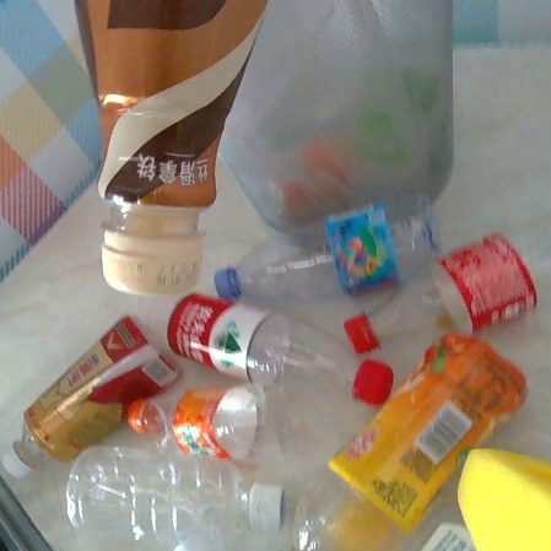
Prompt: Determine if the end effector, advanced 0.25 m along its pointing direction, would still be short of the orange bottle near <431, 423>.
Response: No

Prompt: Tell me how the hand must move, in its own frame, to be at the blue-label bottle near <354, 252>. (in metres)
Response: 0.113 right, 0.068 down and 0.298 forward

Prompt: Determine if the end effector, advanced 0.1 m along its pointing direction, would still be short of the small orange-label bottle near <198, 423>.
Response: Yes

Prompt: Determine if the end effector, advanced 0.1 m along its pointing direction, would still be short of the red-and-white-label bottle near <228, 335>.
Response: Yes

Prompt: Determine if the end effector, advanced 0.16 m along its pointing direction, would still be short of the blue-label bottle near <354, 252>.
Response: Yes

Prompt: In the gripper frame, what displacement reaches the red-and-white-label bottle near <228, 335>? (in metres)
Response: 0.012 right, 0.130 down and 0.271 forward

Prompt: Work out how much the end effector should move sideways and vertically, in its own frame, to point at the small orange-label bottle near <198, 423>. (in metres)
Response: 0.012 left and 0.175 down

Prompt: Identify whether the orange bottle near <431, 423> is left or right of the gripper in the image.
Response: right

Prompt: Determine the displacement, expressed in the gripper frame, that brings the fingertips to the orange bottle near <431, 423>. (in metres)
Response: 0.131 right, 0.125 down and 0.159 forward

